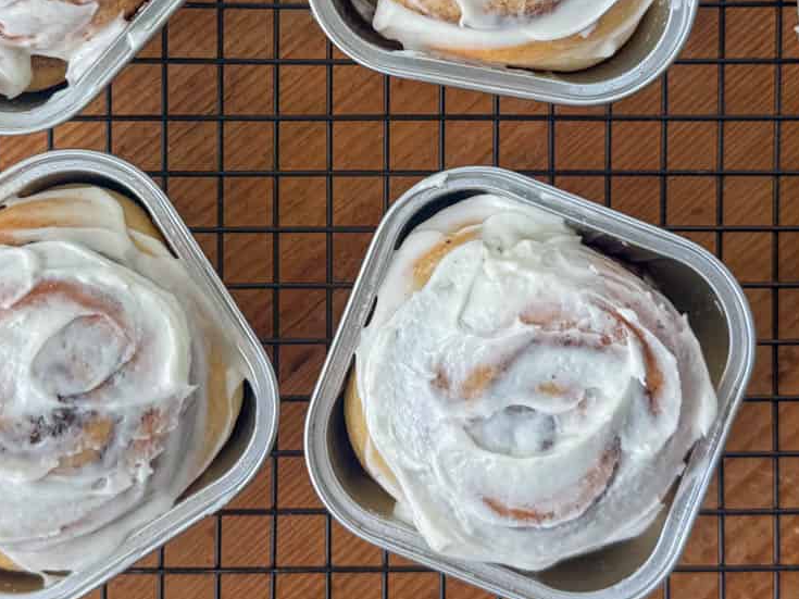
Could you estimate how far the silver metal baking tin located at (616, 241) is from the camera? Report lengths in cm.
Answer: 40.8 cm
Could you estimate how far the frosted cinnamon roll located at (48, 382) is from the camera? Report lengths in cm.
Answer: 38.2 cm
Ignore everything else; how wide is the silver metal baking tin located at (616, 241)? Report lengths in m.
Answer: 0.110 m
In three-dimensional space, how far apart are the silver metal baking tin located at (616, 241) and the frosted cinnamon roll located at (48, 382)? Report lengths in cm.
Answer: 14.3 cm
